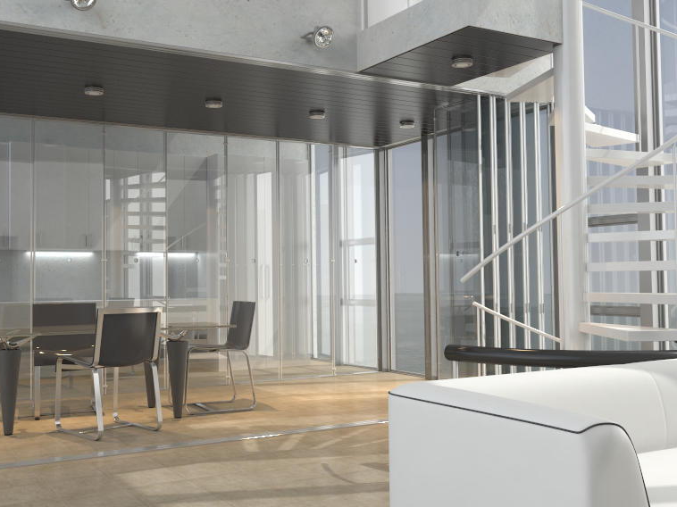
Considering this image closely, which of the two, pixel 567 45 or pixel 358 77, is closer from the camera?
pixel 567 45

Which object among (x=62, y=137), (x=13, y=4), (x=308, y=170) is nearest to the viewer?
(x=13, y=4)

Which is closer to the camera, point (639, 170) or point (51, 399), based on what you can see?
point (639, 170)

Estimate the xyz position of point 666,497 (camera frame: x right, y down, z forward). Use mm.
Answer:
(1060, 790, 2634)

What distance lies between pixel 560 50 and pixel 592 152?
2.43ft

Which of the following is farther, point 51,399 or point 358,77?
point 51,399

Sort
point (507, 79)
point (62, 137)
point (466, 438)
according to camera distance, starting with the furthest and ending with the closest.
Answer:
point (62, 137) > point (507, 79) > point (466, 438)

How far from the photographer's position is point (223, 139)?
8448mm

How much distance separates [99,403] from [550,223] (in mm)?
4199

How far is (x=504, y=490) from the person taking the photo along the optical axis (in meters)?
2.44

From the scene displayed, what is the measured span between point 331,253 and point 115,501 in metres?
5.45

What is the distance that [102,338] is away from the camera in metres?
5.49

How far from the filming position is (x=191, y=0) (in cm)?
537

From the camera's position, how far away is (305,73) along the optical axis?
6.09 meters

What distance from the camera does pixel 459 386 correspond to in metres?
2.99

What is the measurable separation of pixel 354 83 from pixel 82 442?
3.45m

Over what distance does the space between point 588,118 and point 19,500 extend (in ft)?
15.9

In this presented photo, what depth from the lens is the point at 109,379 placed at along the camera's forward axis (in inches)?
303

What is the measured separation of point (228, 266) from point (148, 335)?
2706 millimetres

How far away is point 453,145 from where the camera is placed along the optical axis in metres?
7.12

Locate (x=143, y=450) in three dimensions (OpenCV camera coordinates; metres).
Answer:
(-1.27, 1.28, 5.09)

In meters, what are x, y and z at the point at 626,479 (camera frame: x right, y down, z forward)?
(0.80, 0.63, 2.26)

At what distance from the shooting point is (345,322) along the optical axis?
9.22 meters
